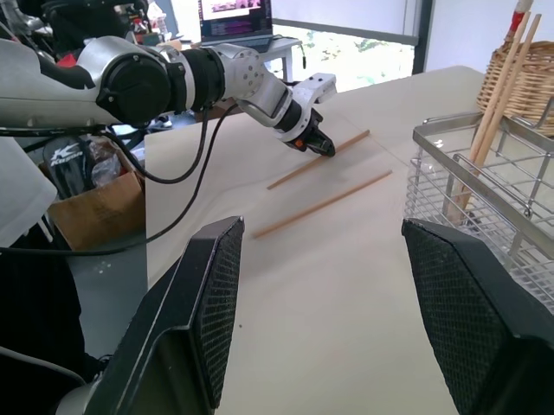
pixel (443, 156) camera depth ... 283 mm.
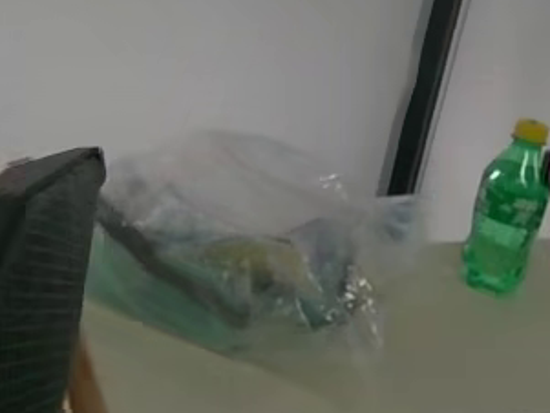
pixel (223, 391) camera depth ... 459 mm.
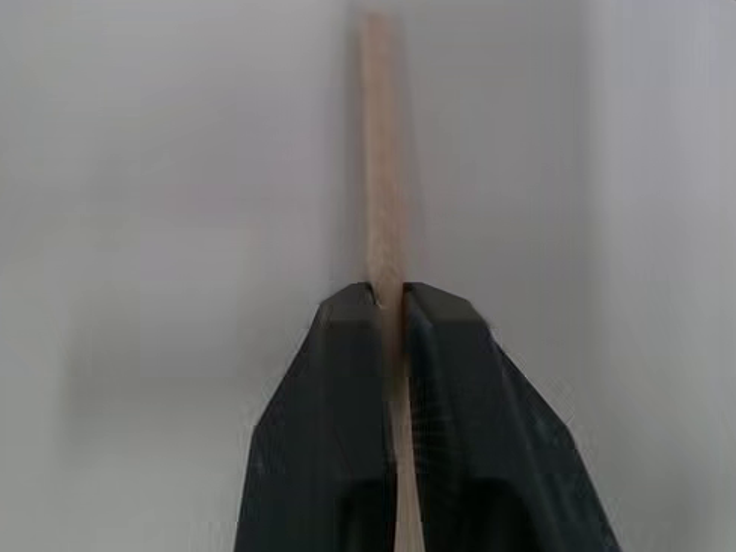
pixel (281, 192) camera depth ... 104 mm.
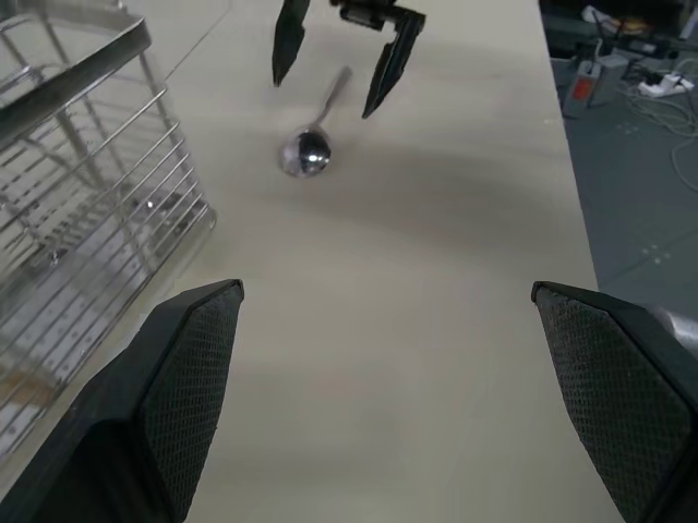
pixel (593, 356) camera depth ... 78 mm.
